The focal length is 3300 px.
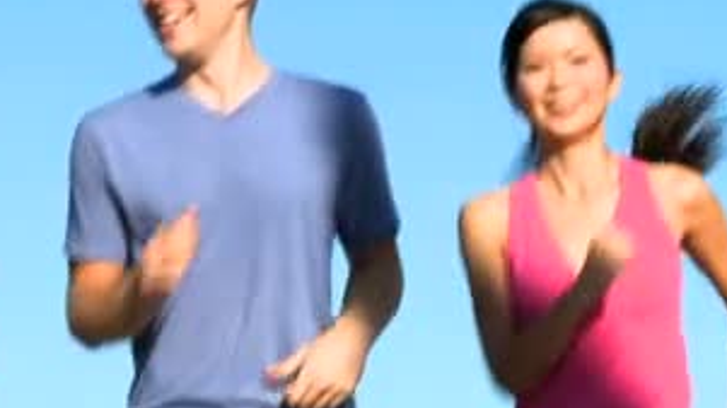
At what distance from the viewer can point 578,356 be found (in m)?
8.90

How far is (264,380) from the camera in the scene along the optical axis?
25.3 feet

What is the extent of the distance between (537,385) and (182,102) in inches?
59.0

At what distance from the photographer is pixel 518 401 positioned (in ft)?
29.7

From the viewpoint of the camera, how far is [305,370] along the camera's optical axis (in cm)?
765

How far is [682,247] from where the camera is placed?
9.34 metres

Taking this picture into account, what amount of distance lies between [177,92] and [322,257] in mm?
581

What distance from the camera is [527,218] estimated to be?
362 inches

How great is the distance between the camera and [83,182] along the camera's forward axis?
8007mm

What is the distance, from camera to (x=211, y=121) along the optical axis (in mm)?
7968

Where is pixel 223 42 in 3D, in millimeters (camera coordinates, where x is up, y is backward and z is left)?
(394, -8036, 341)

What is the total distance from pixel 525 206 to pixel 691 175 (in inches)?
20.4

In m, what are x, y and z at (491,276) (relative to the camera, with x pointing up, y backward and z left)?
(-0.20, -9.16, -0.35)

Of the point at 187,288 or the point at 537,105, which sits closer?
the point at 187,288

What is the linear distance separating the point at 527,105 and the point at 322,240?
149cm

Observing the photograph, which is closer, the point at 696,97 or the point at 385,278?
the point at 385,278

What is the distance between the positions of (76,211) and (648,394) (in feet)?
5.79

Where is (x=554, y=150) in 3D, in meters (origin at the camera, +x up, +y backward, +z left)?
(0.15, -9.28, -0.53)

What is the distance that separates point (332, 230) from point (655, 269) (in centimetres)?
142

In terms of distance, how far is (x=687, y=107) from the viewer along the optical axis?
10023 millimetres
